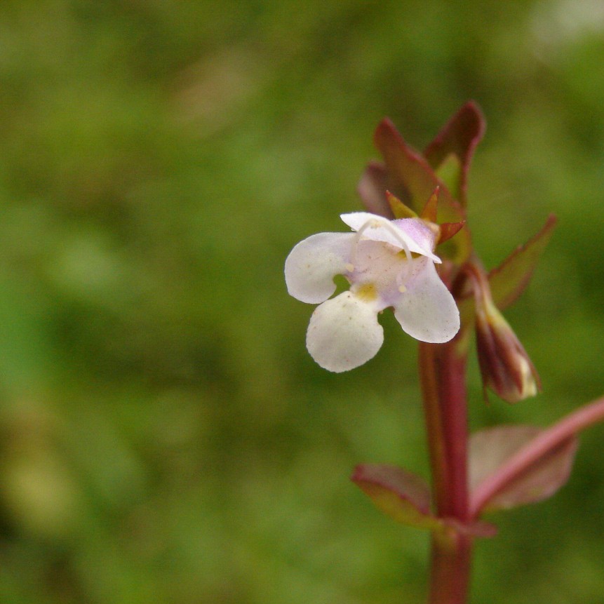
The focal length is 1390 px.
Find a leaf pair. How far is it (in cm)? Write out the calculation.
Position in the image: (482, 466)
Edge pixels: (371, 499), (572, 459)
Apparent size = √((572 - 371)² + (499 - 459)²) = 205 px
Physical size ≈ 1.4 cm
Depth = focal length · physical size / apparent size = 1390 · 1.4 / 205 = 9.5 cm
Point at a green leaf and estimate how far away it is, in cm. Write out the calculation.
Position in the image: (419, 182)
Edge pixels: (377, 125), (470, 250)
Apparent size = √((470 - 377)² + (250 - 125)²) = 156 px
Physical size ≈ 1.0 cm
Depth = focal length · physical size / apparent size = 1390 · 1.0 / 156 = 8.9 cm
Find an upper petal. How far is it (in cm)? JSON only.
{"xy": [400, 227], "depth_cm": 8.1}
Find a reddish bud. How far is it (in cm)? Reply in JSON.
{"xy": [501, 348], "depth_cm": 8.6}
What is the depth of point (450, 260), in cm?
8.8
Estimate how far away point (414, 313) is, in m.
0.08
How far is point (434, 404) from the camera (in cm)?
9.0
